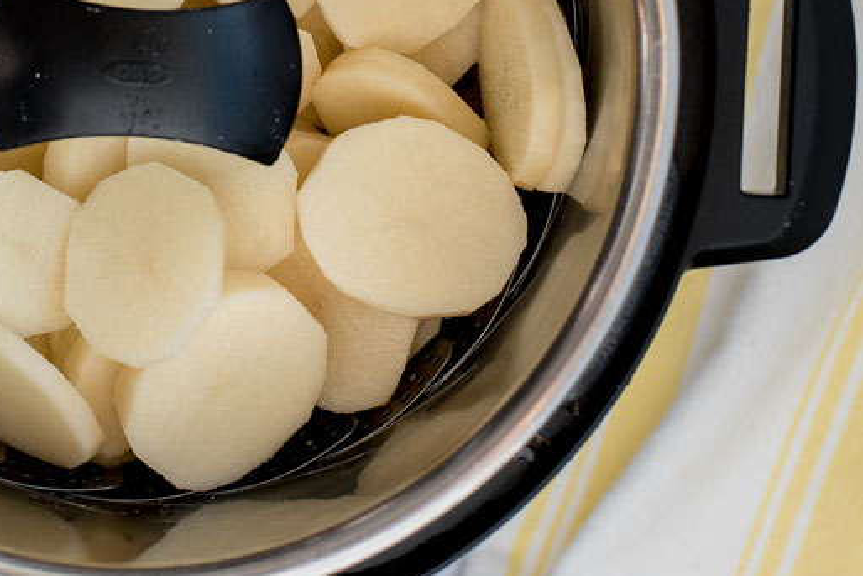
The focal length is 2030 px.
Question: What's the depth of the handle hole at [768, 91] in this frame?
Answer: Roughly 621 mm.

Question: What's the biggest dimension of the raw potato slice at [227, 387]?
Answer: Roughly 56 mm.

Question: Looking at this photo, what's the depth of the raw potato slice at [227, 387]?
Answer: Roughly 520 mm.

